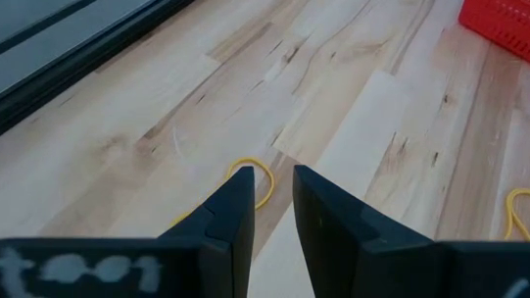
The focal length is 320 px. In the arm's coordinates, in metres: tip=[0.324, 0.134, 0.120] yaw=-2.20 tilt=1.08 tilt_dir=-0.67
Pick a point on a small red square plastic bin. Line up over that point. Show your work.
Small red square plastic bin: pixel (510, 10)
Going straight down, the gripper lands at: (251, 284)
Gap right in the image ≈ 0.276 m
Gap up in the image ≈ 0.259 m
Image right, in the arm's axes = (cos(yaw), sin(yaw)) = (cos(-2.20), sin(-2.20)) = (-0.589, -0.808)
Image up, in the arm's axes = (-sin(yaw), cos(yaw)) = (0.808, -0.589)
Move = gap right × image right + gap up × image up = 0.276 × (-0.589, -0.808) + 0.259 × (0.808, -0.589) = (0.047, -0.376) m
New position = tip + move = (0.324, 0.134) + (0.047, -0.376) = (0.371, -0.242) m
Length of the move = √(0.047² + (-0.376)²) = 0.379 m
Lined up already (within 0.02 m)? 0.379 ≥ 0.02, so no
